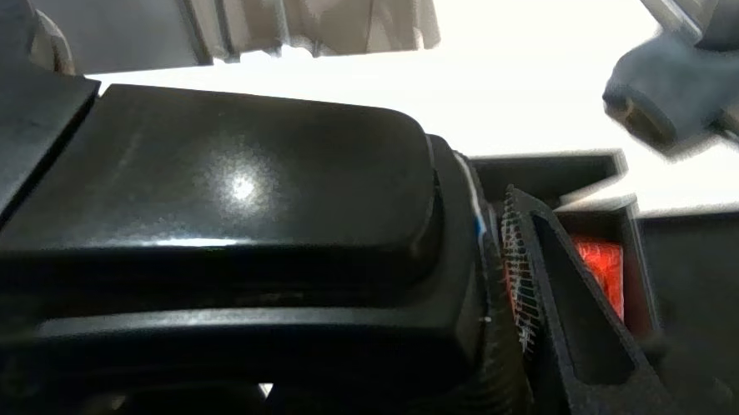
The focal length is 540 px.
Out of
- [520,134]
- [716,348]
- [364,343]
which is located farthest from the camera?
[520,134]

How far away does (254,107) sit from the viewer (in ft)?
0.252

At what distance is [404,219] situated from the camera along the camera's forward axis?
0.061 m

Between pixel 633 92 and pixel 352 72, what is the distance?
0.865ft

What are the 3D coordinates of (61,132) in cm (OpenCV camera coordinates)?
(-3.7, -0.9, 6.8)

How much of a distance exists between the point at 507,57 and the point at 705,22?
177 millimetres

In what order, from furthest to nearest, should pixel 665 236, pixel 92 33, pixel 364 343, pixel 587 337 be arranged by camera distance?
pixel 92 33 > pixel 665 236 > pixel 587 337 > pixel 364 343

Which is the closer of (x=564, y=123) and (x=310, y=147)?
(x=310, y=147)

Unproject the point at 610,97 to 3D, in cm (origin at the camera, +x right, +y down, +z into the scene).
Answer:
(20.7, -9.4, 45.1)

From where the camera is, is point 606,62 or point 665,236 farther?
point 606,62

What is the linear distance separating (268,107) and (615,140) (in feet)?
1.410

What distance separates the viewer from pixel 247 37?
4.566ft

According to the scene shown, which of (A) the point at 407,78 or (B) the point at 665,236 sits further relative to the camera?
(A) the point at 407,78

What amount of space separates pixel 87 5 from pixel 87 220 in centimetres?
194.3

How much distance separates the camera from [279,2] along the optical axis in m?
1.348

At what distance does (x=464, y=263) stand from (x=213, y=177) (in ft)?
0.102

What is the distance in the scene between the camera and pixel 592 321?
0.083 metres

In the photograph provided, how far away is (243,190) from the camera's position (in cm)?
6.3

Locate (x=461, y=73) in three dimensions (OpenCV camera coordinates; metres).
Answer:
(0.092, -0.131, 0.529)

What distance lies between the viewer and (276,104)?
0.078 meters

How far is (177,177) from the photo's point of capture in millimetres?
64

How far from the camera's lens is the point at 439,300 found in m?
0.060

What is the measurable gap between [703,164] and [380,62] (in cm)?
31.1
